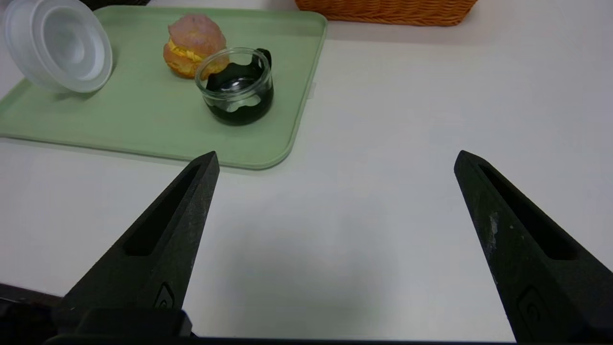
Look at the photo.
point x=360, y=56 distance to camera: 393 mm.
the tray at x=143, y=120 distance to camera: 358 mm.
point x=189, y=207 distance to camera: 91 mm.
point x=65, y=173 distance to camera: 327 mm.
point x=187, y=245 distance to camera: 89 mm.
